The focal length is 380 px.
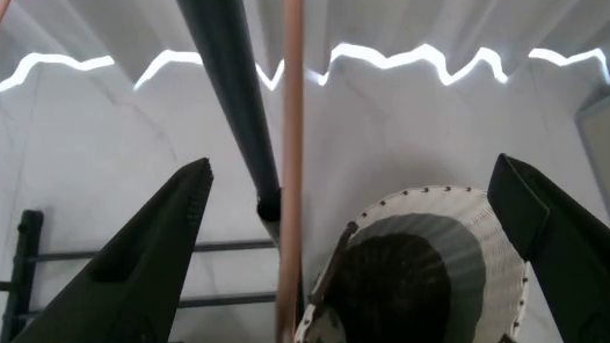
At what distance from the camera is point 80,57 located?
3.900ft

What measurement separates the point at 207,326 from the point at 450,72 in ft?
3.49

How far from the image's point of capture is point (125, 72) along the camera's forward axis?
1146 millimetres

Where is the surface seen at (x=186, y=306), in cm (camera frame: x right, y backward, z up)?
(-30.9, -98.4, -35.3)

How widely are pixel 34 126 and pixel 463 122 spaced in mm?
1314

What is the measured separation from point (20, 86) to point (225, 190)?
0.73 metres

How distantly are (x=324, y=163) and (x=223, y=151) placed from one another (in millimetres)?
304

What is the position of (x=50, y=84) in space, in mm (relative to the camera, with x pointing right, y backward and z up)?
(-790, -1193, 272)

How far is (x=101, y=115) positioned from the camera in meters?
1.17

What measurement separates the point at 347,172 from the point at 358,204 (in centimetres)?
10.5

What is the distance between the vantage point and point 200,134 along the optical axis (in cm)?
115.0

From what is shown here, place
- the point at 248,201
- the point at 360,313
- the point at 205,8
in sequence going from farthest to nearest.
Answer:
the point at 248,201 → the point at 360,313 → the point at 205,8

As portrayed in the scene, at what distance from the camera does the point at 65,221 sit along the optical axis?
1.07 metres

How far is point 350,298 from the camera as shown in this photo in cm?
92.8

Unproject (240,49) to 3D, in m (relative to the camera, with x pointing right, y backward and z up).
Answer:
(-0.022, -0.133, 0.043)

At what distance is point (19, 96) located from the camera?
1182 millimetres

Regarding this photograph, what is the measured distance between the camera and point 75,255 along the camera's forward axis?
3.357 ft

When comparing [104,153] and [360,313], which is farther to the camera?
[104,153]

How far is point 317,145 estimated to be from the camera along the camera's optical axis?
3.746 ft

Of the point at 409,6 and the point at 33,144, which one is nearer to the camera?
the point at 409,6

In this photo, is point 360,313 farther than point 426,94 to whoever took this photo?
No

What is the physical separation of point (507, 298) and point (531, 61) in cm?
95.3

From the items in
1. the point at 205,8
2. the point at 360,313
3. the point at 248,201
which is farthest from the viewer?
the point at 248,201
